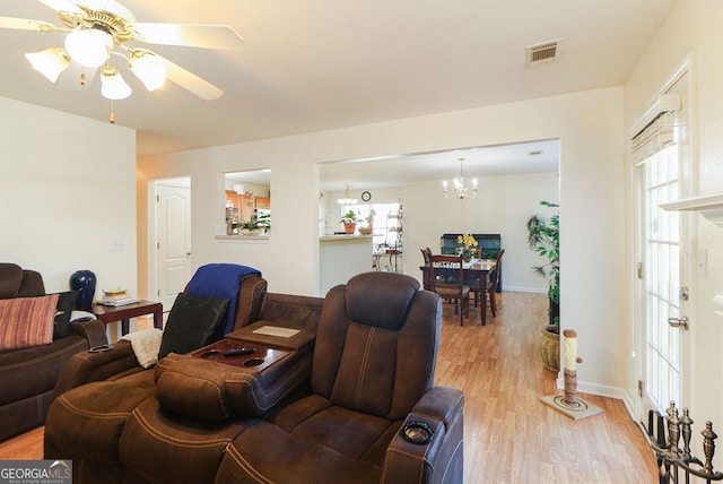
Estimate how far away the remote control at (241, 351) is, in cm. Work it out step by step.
Opposite edges: (223, 353), (255, 349)
Physical size across the view ≈ 15.6 cm
Size in pixels = √((255 - 223)² + (353 - 349)²) = 32 px
Focal length ≈ 340 px
Depth = focal length × physical size / size in pixels = 340 × 15.6 / 32 = 165.8 cm
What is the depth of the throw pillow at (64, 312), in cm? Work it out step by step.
Opposite edges: (68, 291), (61, 338)
Physical size across the view ≈ 36.3 cm
Size in pixels = √((68 - 61)² + (338 - 291)²) = 48 px
Depth = focal length × physical size / size in pixels = 340 × 36.3 / 48 = 257.1 cm
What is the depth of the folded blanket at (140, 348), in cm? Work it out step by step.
Opposite edges: (120, 339), (162, 339)
Physical size across the view ≈ 25.0 cm
Size in pixels = 162 - 120 = 42 px
Depth = focal length × physical size / size in pixels = 340 × 25.0 / 42 = 202.4 cm
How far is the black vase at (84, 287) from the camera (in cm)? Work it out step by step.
Opposite edges: (82, 269), (82, 310)
Physical size across the view ≈ 38.7 cm
Size in pixels = 310 - 269 = 41 px
Depth = focal length × physical size / size in pixels = 340 × 38.7 / 41 = 320.9 cm
